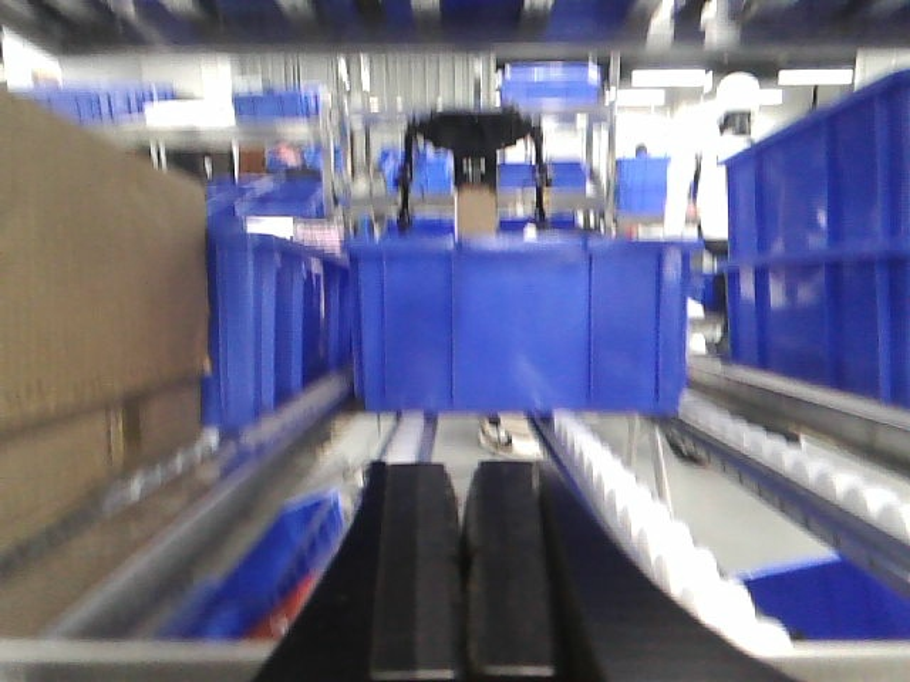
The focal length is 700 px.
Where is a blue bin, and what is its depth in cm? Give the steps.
Location: (491, 323)
Edges: (355, 322), (684, 324)
Span in the image = √((684 - 355)² + (324 - 322)²) = 329 px
Real span ≈ 32.3 cm
Depth = focal length × real span / span in the image = 700 × 32.3 / 329 = 68.7 cm
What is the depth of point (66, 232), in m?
0.373
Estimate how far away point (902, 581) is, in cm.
39.5
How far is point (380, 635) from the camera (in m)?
0.073
